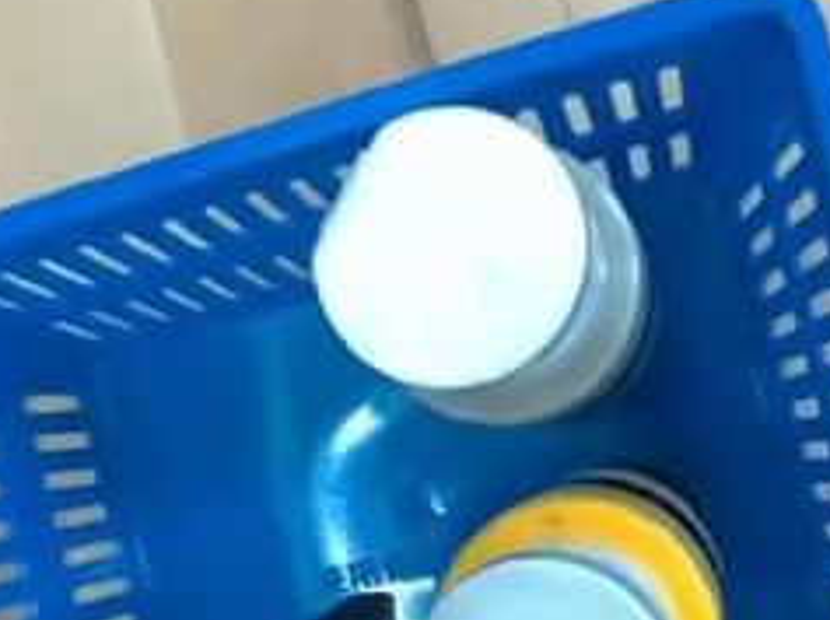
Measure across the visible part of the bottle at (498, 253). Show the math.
Real span ~ 2.5 cm
Edges: (414, 387), (560, 156)
Apparent span = sqrt((560 - 414)**2 + (387 - 156)**2) = 273 px
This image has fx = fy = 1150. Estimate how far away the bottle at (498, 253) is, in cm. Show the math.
Depth = focal length * real span / apparent span = 1150 * 2.5 / 273 = 10.5 cm
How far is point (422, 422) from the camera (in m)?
0.210
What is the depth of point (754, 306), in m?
0.197
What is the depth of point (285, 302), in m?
0.211
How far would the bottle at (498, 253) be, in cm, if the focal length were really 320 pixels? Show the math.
Depth = focal length * real span / apparent span = 320 * 2.5 / 273 = 2.9 cm
